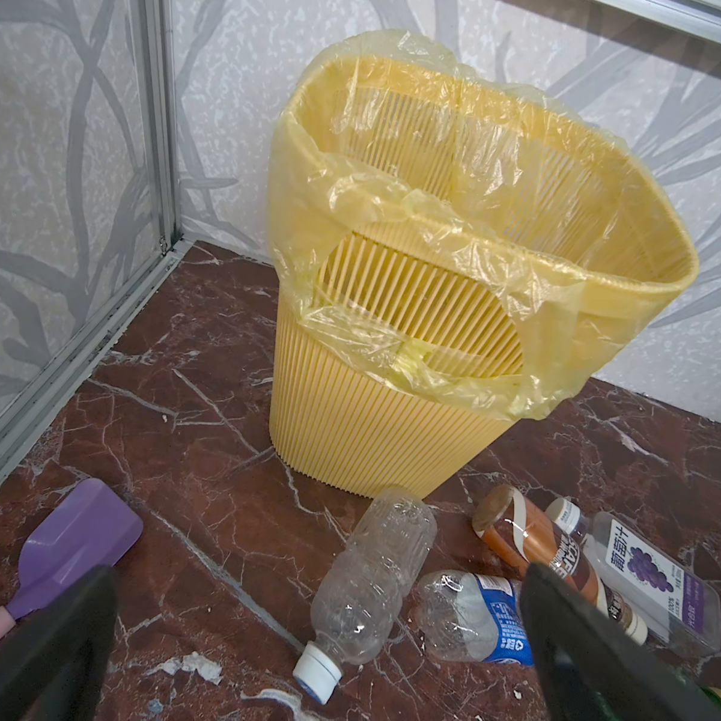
Moving the gripper 430 mm ahead, are its fingertips carried past the yellow bin at (366, 424)?
=> Yes.
Is the purple spatula at (80, 548) sitting left or right of the yellow bin at (366, 424) in the photo?
=> Left.
Is the purple spatula at (80, 548) located up or down from the yellow bin at (366, 424), as seen in the picture?
=> Down.
